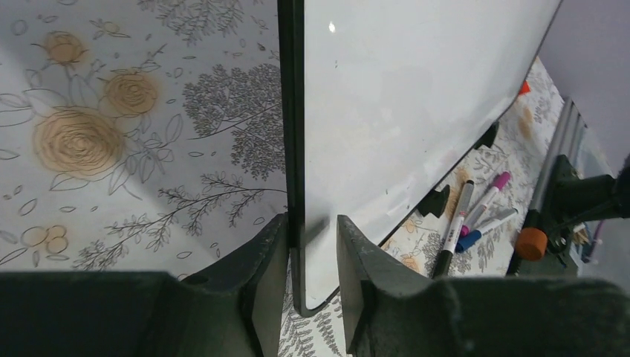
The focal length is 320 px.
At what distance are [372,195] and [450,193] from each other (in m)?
0.198

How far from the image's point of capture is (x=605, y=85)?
62.6 centimetres

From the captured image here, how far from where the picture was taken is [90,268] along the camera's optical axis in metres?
0.159

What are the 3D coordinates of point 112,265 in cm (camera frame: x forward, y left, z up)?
(16.4, 10.6, -4.3)

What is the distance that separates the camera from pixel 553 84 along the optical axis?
67.1cm

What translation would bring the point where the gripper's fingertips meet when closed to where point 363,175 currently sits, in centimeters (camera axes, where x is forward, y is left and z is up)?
(1.0, -2.6, 2.2)

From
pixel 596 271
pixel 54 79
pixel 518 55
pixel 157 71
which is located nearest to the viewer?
pixel 54 79

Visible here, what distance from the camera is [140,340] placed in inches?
1.22

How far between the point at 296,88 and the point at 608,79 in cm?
79.7

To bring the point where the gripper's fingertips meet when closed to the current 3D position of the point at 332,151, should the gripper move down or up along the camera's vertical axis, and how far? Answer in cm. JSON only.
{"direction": "up", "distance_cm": 3.1}

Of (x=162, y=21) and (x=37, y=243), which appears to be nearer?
(x=37, y=243)

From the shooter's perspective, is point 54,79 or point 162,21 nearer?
point 54,79

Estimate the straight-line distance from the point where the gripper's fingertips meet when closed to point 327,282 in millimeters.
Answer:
57

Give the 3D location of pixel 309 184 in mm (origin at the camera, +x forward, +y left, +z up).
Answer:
(123, 3, -1)

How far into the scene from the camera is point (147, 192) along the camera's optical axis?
0.182 m

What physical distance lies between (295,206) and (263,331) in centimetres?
5.5

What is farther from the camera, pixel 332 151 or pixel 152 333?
pixel 332 151

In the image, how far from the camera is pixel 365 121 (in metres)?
0.135

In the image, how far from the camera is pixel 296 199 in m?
0.122

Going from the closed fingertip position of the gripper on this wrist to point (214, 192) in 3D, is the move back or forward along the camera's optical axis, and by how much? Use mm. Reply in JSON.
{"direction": "forward", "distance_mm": 54}

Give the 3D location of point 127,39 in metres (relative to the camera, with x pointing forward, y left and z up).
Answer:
(0.198, 0.118, 0.089)

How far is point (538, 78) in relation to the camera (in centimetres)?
59.2

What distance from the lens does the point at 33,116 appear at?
162 millimetres

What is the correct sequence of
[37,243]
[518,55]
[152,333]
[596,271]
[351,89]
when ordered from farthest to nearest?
[596,271], [518,55], [37,243], [351,89], [152,333]

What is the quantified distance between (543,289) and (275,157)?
8.32 inches

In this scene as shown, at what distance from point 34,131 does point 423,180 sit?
0.246 m

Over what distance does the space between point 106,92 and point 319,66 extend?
0.151 m
